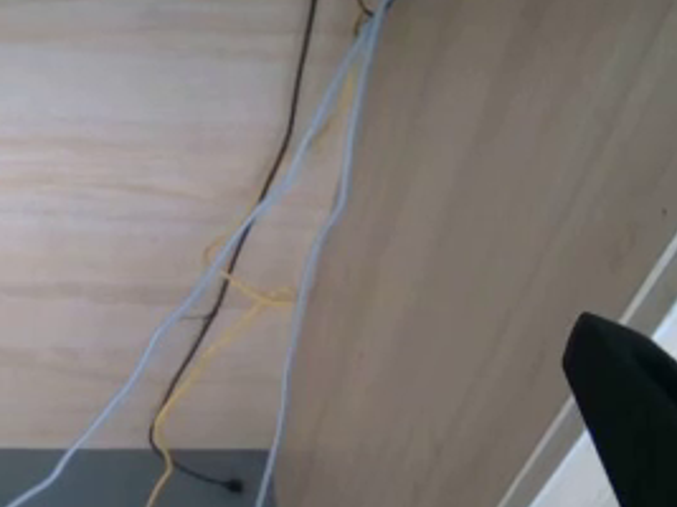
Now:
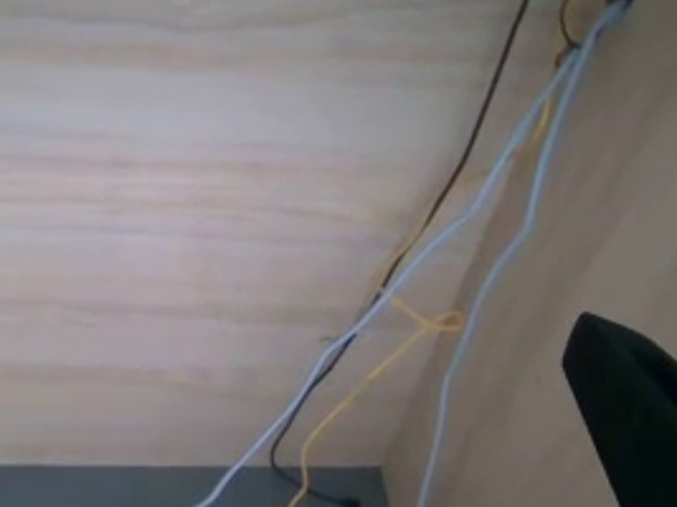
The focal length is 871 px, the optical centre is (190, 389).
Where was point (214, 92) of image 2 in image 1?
[27, 67]
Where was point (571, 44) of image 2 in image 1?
[367, 13]
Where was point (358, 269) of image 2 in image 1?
[207, 247]
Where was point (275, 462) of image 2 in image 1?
[154, 445]
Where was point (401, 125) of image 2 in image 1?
[223, 98]
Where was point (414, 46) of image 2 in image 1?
[220, 18]
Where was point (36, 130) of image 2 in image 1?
out of view
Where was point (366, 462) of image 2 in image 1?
[252, 445]
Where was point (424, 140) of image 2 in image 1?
[249, 114]
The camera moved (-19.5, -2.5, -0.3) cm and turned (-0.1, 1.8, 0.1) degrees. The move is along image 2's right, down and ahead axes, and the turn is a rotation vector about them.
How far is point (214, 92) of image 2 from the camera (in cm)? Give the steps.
Match in image 1: (27, 67)
Lens distortion: small
Corrected for the turn = (27, 67) rotated by (0.1, -1.8, -0.1) degrees = (-2, 64)
Shift in x = -2 − 214 = -216 px
Pixels from centre = -2 − 190 = -192 px
Depth = (focal length × move right − pixels from centre × move ahead) ÷ shift = (871 × (-19.5) − (-192) × (-0.3)) ÷ (-216) = (-16984.5 − 57.6) ÷ (-216) = -17042.1 ÷ (-216) = 78.9 cm
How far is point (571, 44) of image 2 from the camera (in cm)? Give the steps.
Match in image 1: (367, 13)
Lens distortion: small
Corrected for the turn = (367, 13) rotated by (0.1, -1.8, -0.1) degrees = (338, 13)
Shift in x = 338 − 571 = -233 px
Pixels from centre = 338 − 190 = 148 px
Depth = (focal length × move right − pixels from centre × move ahead) ÷ shift = (871 × (-19.5) − 148 × (-0.3)) ÷ (-233) = (-16984.5 − (-44.4)) ÷ (-233) = -16940.1 ÷ (-233) = 72.7 cm
